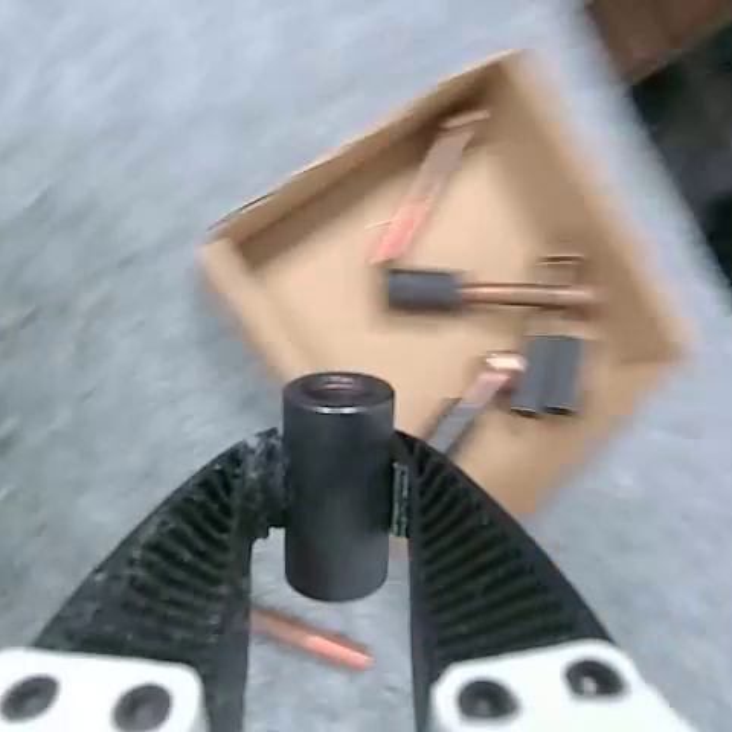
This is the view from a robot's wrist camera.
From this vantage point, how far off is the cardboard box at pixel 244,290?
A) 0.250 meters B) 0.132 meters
A)

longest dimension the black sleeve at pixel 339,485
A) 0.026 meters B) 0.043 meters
B)

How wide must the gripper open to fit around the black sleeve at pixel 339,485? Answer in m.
0.020 meters.

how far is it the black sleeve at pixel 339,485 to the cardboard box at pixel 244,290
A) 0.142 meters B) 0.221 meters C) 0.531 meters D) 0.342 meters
A)

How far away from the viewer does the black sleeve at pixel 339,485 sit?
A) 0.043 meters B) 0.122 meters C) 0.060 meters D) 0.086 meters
B)

